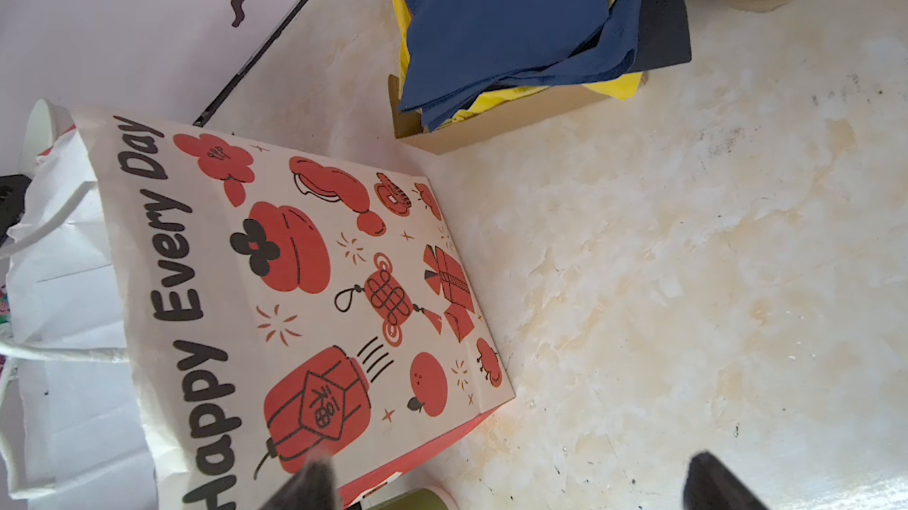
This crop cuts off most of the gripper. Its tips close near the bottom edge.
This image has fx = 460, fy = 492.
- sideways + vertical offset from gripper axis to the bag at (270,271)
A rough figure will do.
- left by 120 mm and down by 41 mm
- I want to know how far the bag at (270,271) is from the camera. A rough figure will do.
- 237 mm
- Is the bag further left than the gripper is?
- yep
